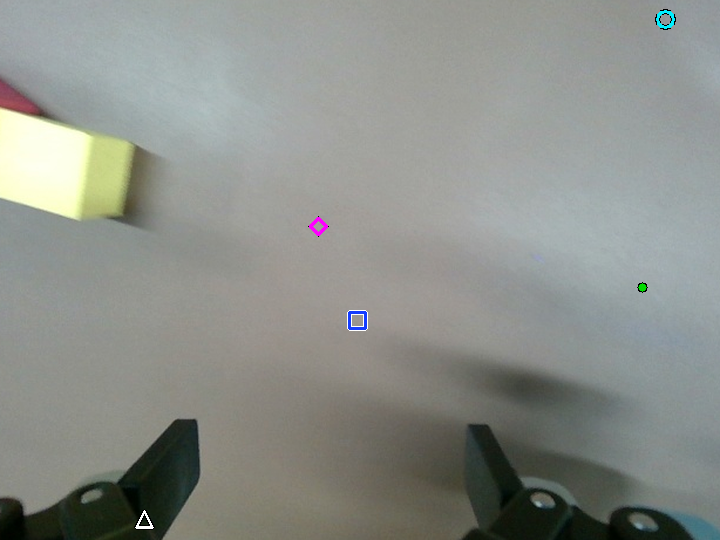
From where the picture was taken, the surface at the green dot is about 0.39 m away.
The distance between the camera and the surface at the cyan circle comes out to 0.35 m.
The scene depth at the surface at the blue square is 0.40 m.
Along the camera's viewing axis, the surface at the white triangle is 0.12 m out.
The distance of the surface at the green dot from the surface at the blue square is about 0.25 m.
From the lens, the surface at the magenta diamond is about 0.38 m away.
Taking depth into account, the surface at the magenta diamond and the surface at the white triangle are 0.28 m apart.
